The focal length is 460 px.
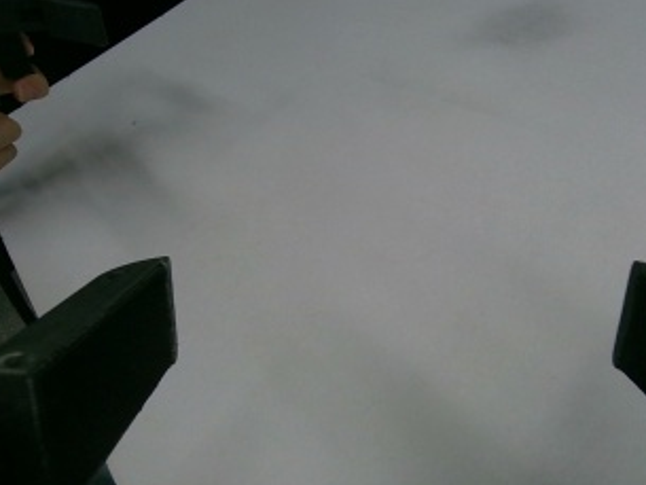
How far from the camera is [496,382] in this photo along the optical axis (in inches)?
6.63

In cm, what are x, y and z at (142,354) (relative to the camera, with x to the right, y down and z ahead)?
(-3.1, 1.9, 8.1)

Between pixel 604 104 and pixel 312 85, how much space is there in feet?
0.62

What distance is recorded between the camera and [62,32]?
0.981 ft

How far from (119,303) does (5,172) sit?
0.43 meters

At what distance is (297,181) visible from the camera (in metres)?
0.28

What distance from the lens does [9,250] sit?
1.120ft

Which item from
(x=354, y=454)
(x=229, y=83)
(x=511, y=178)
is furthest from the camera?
(x=229, y=83)

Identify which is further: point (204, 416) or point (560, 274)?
point (204, 416)

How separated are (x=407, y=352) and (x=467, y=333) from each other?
0.083 feet

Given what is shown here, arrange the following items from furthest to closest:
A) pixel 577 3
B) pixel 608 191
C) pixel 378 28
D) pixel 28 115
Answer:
pixel 28 115 → pixel 378 28 → pixel 577 3 → pixel 608 191

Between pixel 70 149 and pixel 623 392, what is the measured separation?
16.83 inches

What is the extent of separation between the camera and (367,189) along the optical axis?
0.825 ft

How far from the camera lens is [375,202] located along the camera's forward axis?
0.24 meters

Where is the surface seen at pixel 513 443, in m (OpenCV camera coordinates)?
(0.066, 0.069, 0.155)

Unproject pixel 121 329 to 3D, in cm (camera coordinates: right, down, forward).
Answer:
(-3.2, 1.4, 7.6)

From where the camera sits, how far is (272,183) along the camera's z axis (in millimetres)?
283

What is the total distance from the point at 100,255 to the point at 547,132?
27.4 centimetres

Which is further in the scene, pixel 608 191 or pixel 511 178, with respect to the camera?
pixel 511 178

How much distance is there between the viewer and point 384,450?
0.17 metres

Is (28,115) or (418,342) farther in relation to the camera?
(28,115)

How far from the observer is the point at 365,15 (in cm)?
36.9

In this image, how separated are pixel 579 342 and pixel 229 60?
35.4 cm
